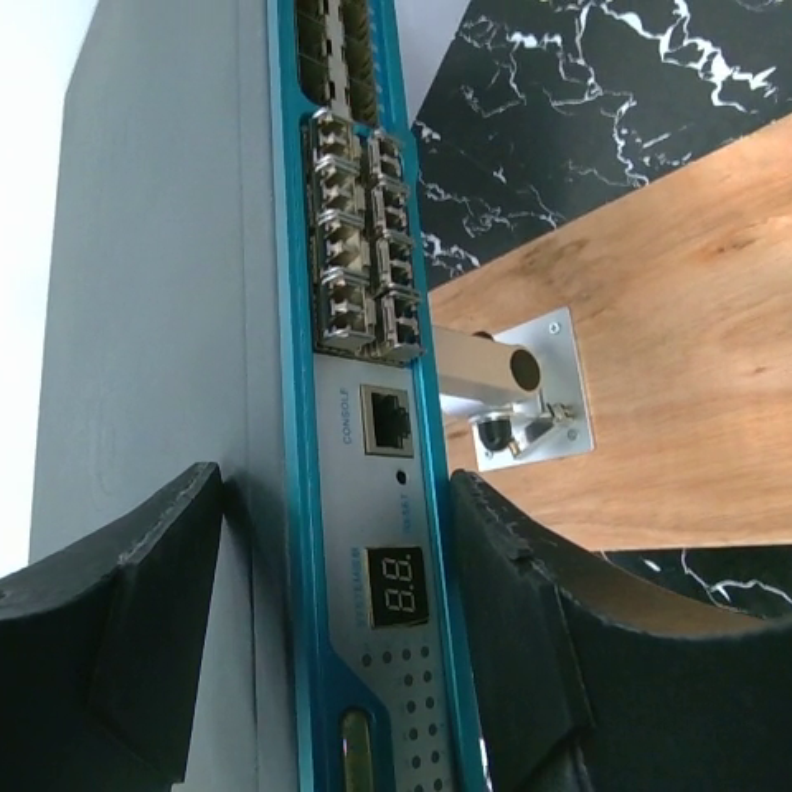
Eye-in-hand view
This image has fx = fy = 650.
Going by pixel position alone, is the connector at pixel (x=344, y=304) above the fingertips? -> yes
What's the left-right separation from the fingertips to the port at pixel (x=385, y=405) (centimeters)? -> 1.0 centimetres to the right
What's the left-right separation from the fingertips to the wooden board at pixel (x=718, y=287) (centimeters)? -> 21.0 centimetres to the right
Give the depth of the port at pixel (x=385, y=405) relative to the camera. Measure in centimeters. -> 13.9 centimetres
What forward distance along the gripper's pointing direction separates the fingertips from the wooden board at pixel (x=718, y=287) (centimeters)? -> 20.3 centimetres
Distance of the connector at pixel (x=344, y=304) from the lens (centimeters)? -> 13.0 centimetres
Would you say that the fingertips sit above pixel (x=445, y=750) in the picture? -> yes
